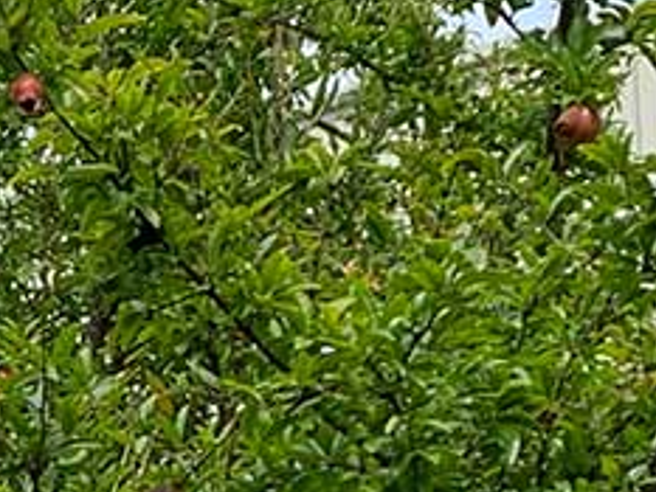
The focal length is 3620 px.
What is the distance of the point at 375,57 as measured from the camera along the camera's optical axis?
5.34m

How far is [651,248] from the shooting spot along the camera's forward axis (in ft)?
12.4

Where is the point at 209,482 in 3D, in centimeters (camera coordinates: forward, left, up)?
(404, 13, -26)

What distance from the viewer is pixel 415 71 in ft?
17.6

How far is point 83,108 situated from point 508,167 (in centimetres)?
83

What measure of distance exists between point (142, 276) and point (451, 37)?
1.47 m

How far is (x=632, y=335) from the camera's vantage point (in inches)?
158

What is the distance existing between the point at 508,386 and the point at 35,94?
0.63 meters

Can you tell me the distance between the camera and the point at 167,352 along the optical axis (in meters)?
4.17

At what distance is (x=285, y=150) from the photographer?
539 centimetres

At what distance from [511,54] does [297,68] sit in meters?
0.47

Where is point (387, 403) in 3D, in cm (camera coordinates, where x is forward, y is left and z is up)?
(373, -6, -16)

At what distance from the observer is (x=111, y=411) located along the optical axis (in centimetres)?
390

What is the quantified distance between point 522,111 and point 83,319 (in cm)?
65

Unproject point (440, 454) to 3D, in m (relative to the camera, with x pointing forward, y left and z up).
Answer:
(3.70, -0.11, -0.21)

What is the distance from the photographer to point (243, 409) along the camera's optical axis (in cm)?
396

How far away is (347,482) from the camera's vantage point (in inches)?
148
